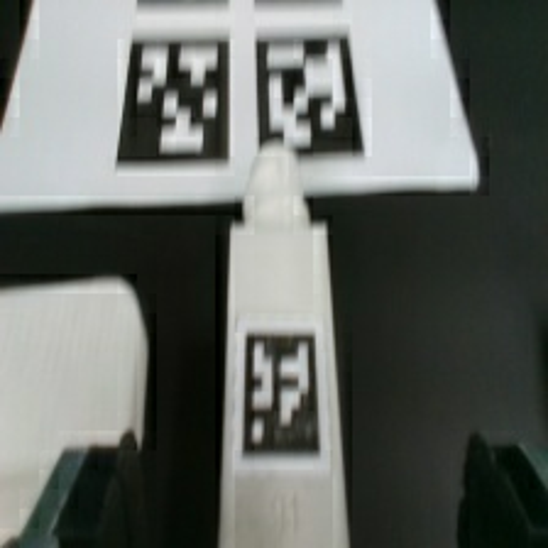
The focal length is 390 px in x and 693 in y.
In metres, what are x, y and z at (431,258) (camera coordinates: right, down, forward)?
(0.062, -0.003, 0.156)

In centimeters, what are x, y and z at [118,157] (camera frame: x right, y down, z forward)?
(-6.8, -2.7, 16.7)

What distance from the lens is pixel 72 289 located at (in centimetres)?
12.1

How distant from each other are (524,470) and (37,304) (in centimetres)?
13.0

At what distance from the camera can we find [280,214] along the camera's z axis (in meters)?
0.127

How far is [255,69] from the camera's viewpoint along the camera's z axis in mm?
188

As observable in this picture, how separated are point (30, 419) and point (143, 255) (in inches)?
2.09

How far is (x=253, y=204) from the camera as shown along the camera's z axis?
131 mm

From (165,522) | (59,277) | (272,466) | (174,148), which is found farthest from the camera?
(174,148)

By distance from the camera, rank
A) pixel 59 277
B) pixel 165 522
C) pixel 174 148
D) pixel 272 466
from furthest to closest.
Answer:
pixel 174 148 → pixel 59 277 → pixel 165 522 → pixel 272 466

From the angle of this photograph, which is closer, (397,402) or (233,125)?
(397,402)

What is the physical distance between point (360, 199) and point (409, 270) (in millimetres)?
26

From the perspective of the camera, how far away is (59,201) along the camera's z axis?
6.21 inches

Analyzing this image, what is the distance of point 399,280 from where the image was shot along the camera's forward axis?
152mm

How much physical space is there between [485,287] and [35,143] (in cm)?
19.0

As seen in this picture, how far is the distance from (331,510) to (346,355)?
0.051 m

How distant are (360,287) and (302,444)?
0.062m

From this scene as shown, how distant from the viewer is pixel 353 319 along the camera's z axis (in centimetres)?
14.5

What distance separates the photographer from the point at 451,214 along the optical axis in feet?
0.537

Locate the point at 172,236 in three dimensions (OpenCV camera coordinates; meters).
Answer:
(-0.042, -0.008, 0.154)

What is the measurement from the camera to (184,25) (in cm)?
19.7

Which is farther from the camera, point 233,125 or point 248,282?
point 233,125

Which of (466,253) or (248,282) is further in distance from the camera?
(466,253)
